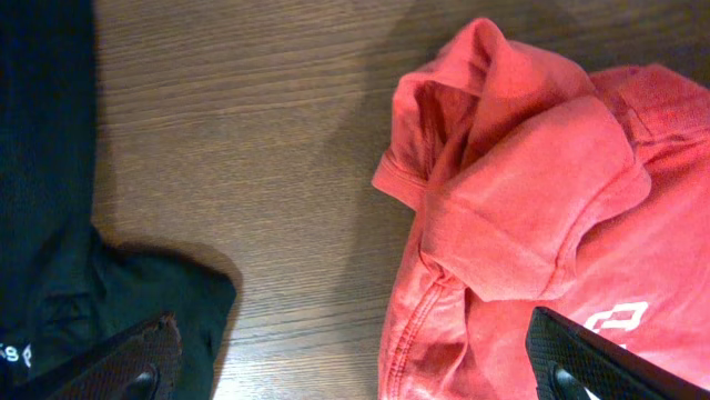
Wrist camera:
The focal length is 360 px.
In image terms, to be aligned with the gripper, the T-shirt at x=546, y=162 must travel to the left.
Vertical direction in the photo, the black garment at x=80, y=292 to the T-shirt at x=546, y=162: up.
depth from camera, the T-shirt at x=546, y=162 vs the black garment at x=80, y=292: closer
